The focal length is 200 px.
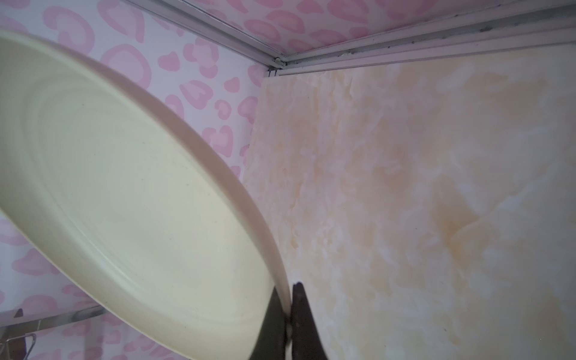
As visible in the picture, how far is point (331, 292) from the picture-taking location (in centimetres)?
24.6

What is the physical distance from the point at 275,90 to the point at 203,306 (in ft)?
1.184

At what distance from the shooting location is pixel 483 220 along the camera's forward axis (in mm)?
142

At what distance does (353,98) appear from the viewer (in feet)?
0.796

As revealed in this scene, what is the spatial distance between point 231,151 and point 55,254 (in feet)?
1.271

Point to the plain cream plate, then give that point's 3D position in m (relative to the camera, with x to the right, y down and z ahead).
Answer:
(124, 202), at (-0.097, 0.012, 0.122)

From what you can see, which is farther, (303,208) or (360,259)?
(303,208)

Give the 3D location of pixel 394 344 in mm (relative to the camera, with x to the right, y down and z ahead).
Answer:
(98, 139, 183)

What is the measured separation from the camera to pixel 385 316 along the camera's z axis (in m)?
0.192

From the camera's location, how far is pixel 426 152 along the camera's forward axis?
17.5 cm

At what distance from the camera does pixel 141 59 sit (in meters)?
0.368

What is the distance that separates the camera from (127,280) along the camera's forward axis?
152mm

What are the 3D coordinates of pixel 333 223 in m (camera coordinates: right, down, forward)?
(0.059, 0.050, 0.252)

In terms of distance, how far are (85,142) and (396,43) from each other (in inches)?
12.84

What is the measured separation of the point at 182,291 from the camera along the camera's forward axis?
144 mm

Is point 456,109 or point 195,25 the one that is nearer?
point 456,109

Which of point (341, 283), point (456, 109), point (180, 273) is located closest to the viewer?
point (180, 273)
